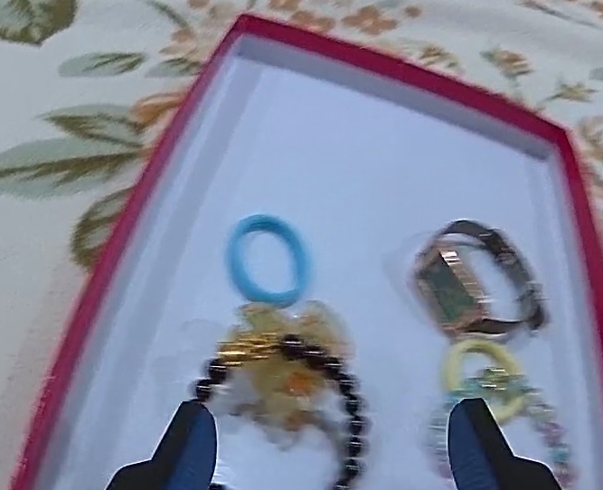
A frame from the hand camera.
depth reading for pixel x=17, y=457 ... 15.7 centimeters
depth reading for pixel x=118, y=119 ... 25.8 centimeters
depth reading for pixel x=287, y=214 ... 24.8 centimeters
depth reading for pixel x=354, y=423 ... 18.1 centimeters
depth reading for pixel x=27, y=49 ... 30.6 centimeters
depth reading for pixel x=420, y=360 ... 21.7 centimeters
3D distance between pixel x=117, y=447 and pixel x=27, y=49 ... 26.2 centimeters
